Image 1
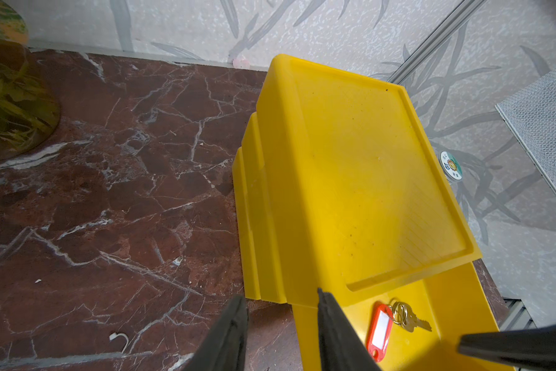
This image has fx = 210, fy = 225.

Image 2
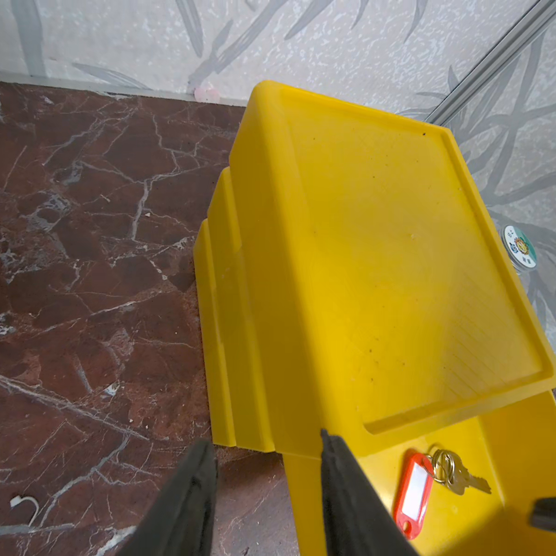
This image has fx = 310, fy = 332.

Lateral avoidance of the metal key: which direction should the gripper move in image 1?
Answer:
left
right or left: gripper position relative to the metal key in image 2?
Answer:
left
